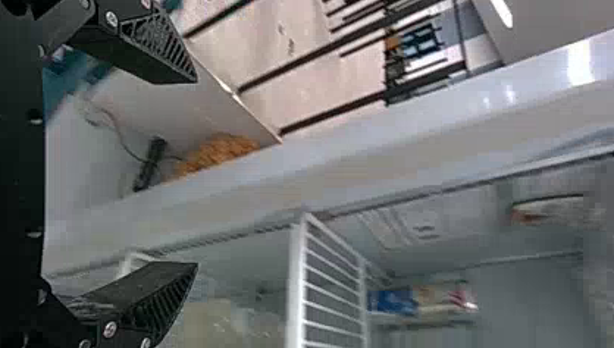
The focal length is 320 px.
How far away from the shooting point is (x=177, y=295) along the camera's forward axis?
155mm

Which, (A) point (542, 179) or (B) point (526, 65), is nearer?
(B) point (526, 65)

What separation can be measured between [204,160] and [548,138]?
46.91 inches

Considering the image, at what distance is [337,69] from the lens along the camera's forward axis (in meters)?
2.606

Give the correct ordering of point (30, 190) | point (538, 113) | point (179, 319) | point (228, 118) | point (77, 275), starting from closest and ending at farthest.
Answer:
point (30, 190), point (538, 113), point (179, 319), point (77, 275), point (228, 118)

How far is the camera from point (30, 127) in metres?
0.082

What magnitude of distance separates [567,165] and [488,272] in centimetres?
31.2

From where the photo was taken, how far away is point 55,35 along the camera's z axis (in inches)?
3.70

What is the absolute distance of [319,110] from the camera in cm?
198.1

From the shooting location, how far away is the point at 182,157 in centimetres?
153.4

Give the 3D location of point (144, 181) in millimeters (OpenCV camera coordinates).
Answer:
(-689, 31, 1360)

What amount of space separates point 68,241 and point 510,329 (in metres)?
0.659

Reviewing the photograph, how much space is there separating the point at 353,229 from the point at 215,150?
1.004m

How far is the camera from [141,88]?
47.22 inches

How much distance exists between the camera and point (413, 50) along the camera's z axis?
523.4 centimetres

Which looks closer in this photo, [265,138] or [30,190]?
[30,190]

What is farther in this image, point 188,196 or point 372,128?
point 188,196

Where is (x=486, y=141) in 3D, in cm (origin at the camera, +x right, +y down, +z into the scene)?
(14.1, -2.5, 24.7)

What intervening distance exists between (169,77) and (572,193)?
369mm

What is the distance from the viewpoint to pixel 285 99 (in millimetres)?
1603

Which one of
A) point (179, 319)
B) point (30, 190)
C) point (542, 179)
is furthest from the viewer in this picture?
point (179, 319)

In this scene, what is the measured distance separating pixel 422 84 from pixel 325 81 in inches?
41.35

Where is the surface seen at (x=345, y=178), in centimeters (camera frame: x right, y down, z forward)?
(3.6, 0.4, 29.4)
